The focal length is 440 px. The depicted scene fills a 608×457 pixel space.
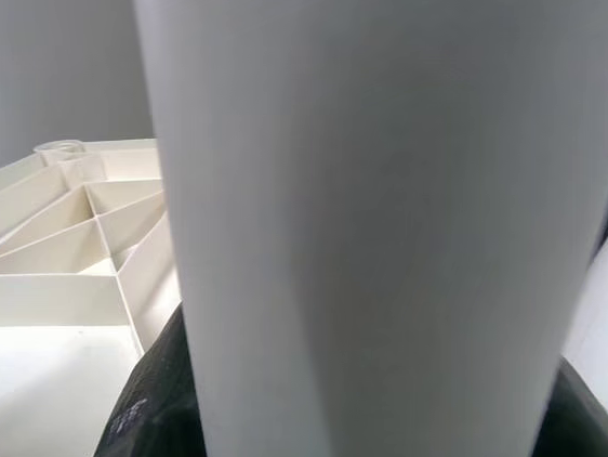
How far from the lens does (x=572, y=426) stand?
0.062 metres

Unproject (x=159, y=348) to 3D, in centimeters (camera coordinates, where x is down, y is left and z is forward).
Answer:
(1.8, 2.2, 6.4)

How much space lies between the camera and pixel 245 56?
4.5 centimetres

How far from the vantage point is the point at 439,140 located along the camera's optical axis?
45 millimetres

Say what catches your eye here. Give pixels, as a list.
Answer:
- held leg [378, 225]

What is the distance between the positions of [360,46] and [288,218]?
0.76 inches

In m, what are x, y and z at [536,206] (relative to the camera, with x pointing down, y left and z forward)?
(-0.002, -0.026, 0.049)

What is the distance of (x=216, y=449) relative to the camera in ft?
0.201

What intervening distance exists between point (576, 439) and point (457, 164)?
0.045m

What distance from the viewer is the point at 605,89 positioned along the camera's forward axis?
4.6 cm

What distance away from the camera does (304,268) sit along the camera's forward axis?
5.1 centimetres

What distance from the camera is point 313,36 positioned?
4.3 cm

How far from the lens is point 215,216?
2.07 inches
